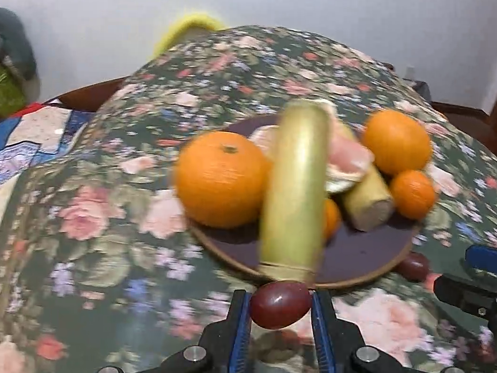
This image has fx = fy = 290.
**If a sheet slid horizontally across the camera's lens and covered the dark red fruit at pixel (281, 304) before the small orange at pixel (413, 194), which side did it come in from, left or right?**
left

**Pushing the brown plate at pixel (357, 251) from its left side in the image, would it travel toward the edge or the middle of the photo?**
the edge

**Numbering the items starting from the image's left edge, which gets number 1, the long yellow-green fruit at pixel (296, 184) or the large orange at pixel (221, 179)?**
the large orange

**On a mirror-reversed display of this view, which side of the long yellow-green fruit at pixel (296, 184) would the small orange at pixel (413, 194) show up on, left or right?**
left

**If the goal is to get the brown plate at pixel (357, 251) farther from the photo's vertical midline, should I tap its left or right side?**
left

